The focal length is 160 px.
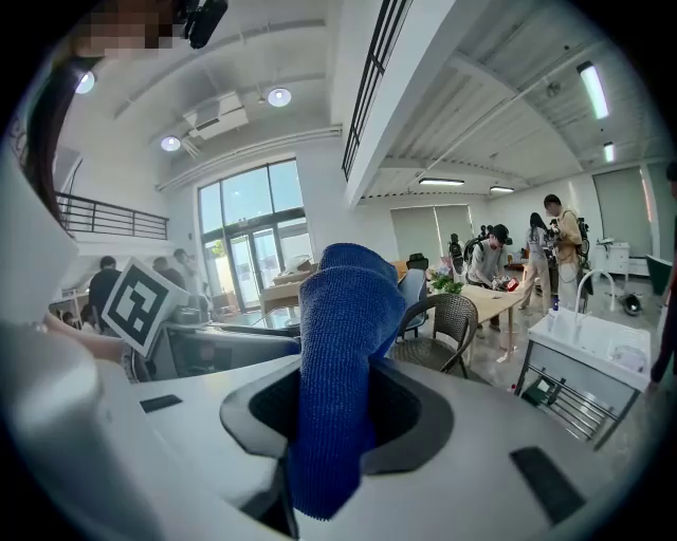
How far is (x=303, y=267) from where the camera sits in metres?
3.60

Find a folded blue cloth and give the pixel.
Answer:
[344,316]

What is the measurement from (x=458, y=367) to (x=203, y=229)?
6465 mm

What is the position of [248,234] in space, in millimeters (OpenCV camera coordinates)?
(-2704, -1248, 4306)

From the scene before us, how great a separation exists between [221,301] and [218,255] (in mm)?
1445

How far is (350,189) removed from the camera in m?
3.38

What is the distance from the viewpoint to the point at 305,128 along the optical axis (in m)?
3.41

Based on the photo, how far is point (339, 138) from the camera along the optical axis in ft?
12.99

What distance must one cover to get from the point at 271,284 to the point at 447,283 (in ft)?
14.42

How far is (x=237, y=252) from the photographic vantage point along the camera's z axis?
4.32 meters

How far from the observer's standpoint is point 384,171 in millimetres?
2766

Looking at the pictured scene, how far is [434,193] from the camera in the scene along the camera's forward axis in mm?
4412

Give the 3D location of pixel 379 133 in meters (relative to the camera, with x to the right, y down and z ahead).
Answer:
(0.472, -1.662, 1.466)

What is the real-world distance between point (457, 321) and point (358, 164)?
2.79 m

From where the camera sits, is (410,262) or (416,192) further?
(416,192)

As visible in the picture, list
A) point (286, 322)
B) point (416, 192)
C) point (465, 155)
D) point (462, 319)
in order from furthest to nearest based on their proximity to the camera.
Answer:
point (416, 192) > point (465, 155) > point (286, 322) > point (462, 319)

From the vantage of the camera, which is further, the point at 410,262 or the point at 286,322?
the point at 410,262

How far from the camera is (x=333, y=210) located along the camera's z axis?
4.22 meters
